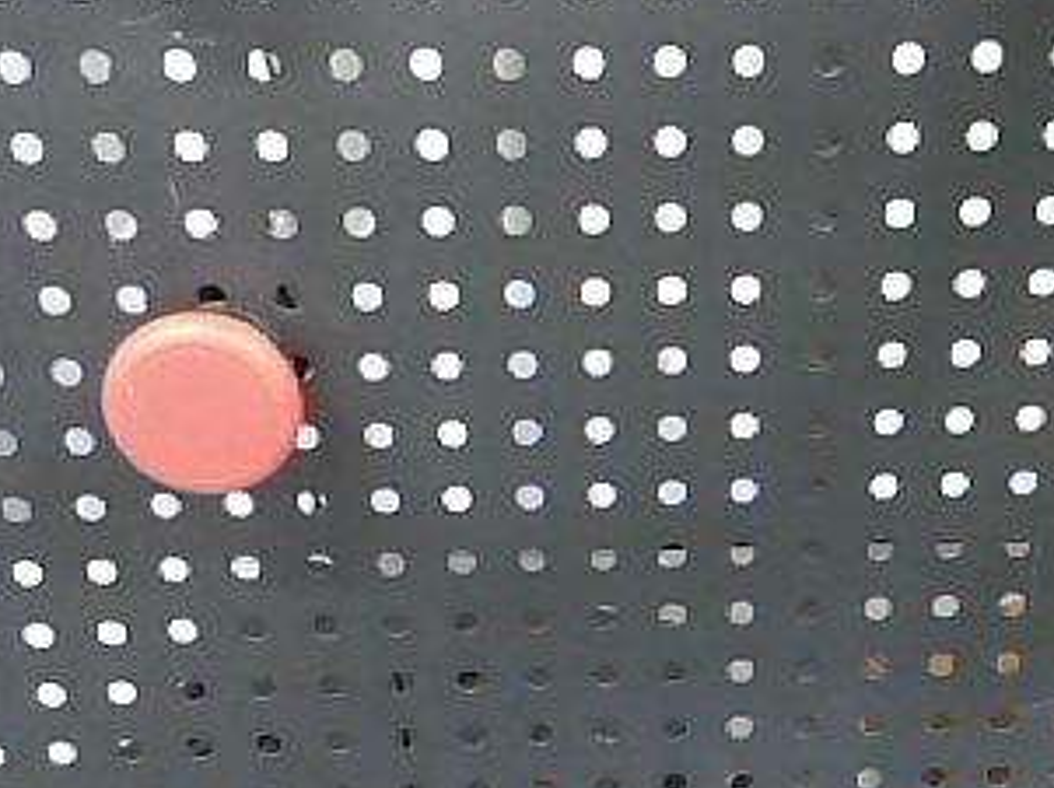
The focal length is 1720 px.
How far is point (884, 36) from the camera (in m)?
0.34
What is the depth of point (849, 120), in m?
0.35
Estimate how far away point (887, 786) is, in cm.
41.8
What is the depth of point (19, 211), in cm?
34.6
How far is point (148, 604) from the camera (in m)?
0.39
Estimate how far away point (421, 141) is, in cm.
34.4
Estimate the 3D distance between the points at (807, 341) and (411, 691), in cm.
12.3
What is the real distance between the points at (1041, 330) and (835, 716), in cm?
10.4
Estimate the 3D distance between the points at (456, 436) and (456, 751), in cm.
8.1
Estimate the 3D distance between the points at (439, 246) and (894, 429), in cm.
10.6
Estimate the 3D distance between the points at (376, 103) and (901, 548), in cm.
15.0
